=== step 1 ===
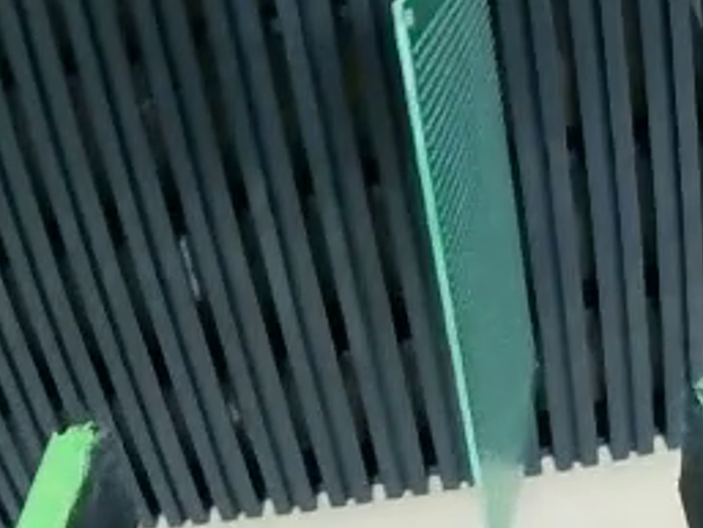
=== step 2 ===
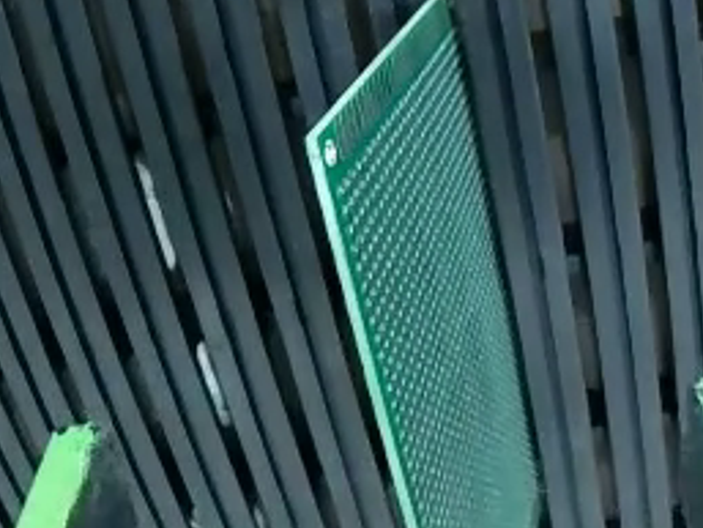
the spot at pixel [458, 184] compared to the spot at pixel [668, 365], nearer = The spot at pixel [458, 184]
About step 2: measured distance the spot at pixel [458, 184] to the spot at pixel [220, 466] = 8.9 centimeters
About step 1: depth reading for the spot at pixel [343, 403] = 25.5 centimeters
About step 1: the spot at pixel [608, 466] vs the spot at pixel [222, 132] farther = The spot at pixel [608, 466]
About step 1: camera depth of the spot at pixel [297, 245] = 23.4 centimeters
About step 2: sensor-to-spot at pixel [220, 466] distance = 21.6 centimeters
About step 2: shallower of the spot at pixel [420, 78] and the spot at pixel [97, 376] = The spot at pixel [420, 78]
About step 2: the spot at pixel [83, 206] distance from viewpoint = 19.3 centimeters
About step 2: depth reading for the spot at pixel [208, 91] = 18.3 centimeters
